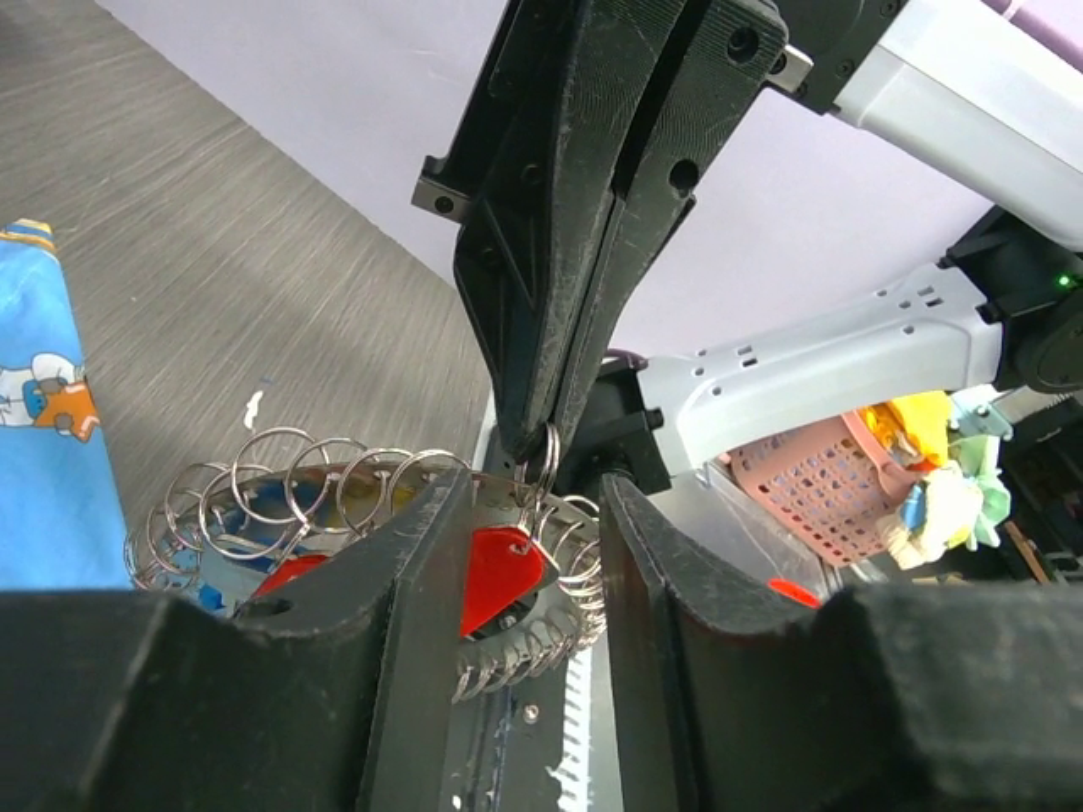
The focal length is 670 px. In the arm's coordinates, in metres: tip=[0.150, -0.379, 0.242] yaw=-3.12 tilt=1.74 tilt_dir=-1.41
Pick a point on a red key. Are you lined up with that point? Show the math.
Red key: at (505, 570)
Where the gripper would land if it went straight down: (165, 802)
Gap right in the image ≈ 0.010 m
Gap up in the image ≈ -0.006 m, ignoring height (the point only appears above the landing spot because of the viewpoint)
Image right, in the arm's axes = (cos(yaw), sin(yaw)) = (cos(-3.12), sin(-3.12)) = (-1.000, -0.022)
Image up, in the arm's axes = (-sin(yaw), cos(yaw)) = (0.022, -1.000)
Move = gap right * image right + gap up * image up = 0.010 * (-1.000, -0.022) + (-0.006) * (0.022, -1.000) = (-0.010, 0.006) m
Target = tip + move = (0.150, -0.379) + (-0.010, 0.006) = (0.140, -0.373) m
Length of the move = sqrt((-0.010)^2 + 0.006^2) = 0.012 m
Lined up (within 0.02 m)? 0.012 < 0.02, so yes
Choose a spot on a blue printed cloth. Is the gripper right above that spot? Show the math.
Blue printed cloth: at (61, 523)
Where the gripper would land if it went straight down: (165, 802)
Gap right in the image ≈ -0.088 m
Gap up in the image ≈ 0.084 m
Image right, in the arm's axes = (cos(yaw), sin(yaw)) = (cos(-3.12), sin(-3.12)) = (-1.000, -0.022)
Image up, in the arm's axes = (-sin(yaw), cos(yaw)) = (0.022, -1.000)
Move = gap right * image right + gap up * image up = -0.088 * (-1.000, -0.022) + 0.084 * (0.022, -1.000) = (0.090, -0.082) m
Target = tip + move = (0.150, -0.379) + (0.090, -0.082) = (0.240, -0.461) m
Length of the move = sqrt(0.090^2 + (-0.082)^2) = 0.122 m
Lined up (within 0.02 m)? 0.122 >= 0.02, so no
